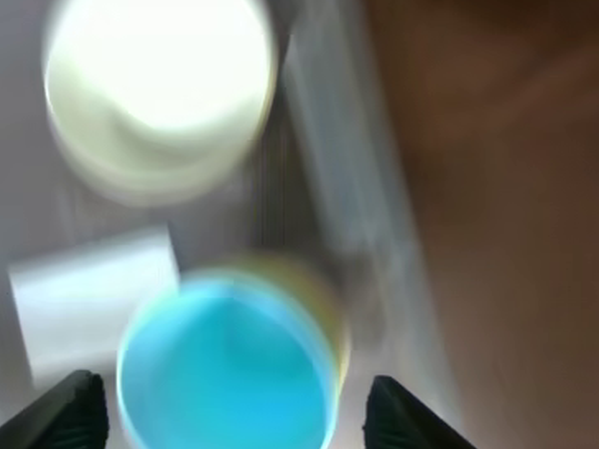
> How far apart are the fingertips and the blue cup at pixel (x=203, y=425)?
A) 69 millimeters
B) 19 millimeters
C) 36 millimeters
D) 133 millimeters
D)
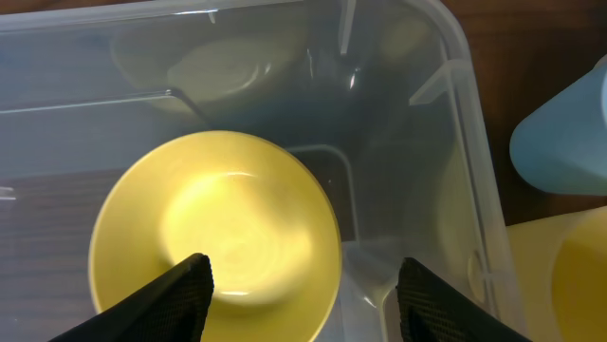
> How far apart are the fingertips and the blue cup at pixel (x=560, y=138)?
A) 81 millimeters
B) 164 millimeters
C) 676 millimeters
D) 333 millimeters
B)
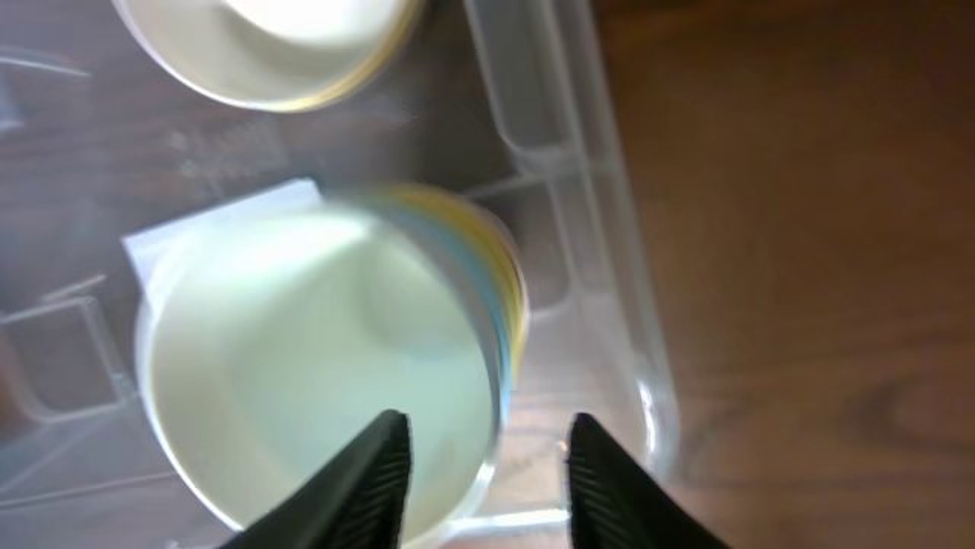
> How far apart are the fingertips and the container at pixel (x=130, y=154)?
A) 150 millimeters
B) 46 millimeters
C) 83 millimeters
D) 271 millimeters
D)
